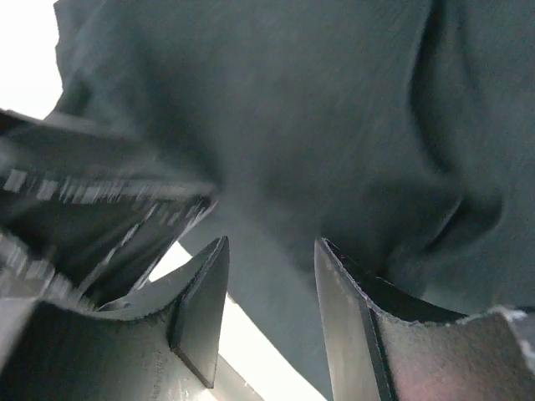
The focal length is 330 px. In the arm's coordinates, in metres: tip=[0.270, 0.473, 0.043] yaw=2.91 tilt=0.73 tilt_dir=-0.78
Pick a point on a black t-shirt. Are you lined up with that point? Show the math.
Black t-shirt: at (364, 124)
Spot straight below the gripper: (306, 217)
Error right in the picture ≈ 0.025 m
Error up in the picture ≈ 0.054 m
Picture right, in the arm's axes = (cos(yaw), sin(yaw)) = (cos(2.91), sin(2.91)) = (-0.973, 0.230)
Picture up, in the arm's axes = (-sin(yaw), cos(yaw)) = (-0.230, -0.973)
Move = error right · picture right + error up · picture up = 0.025 · (-0.973, 0.230) + 0.054 · (-0.230, -0.973) = (-0.037, -0.047) m
New position = tip + move = (0.270, 0.473) + (-0.037, -0.047) = (0.233, 0.426) m
Length of the move = √((-0.037)² + (-0.047)²) = 0.060 m
Lined up (within 0.02 m)? 0.060 ≥ 0.02, so no
